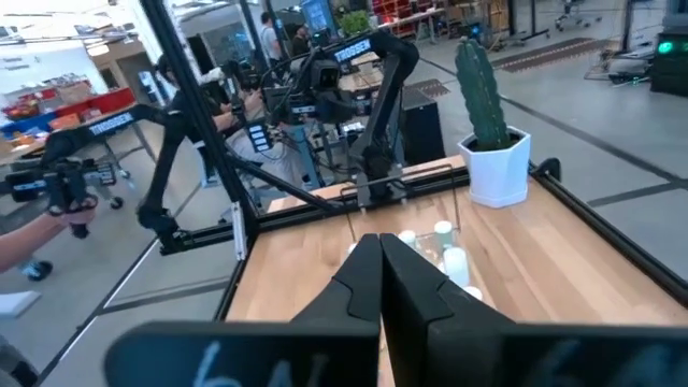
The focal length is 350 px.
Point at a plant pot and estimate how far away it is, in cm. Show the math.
Position in the image: (498, 167)
Endpoints: (470, 174), (528, 162)
Apparent size = sqrt((528 - 470)^2 + (174 - 162)^2) = 59 px
True size: about 11.9 cm
Distance = focal length * true size / apparent size = 350 * 11.9 / 59 = 70.6 cm
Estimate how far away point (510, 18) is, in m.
5.49
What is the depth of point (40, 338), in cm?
226.2
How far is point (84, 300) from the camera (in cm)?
253.4
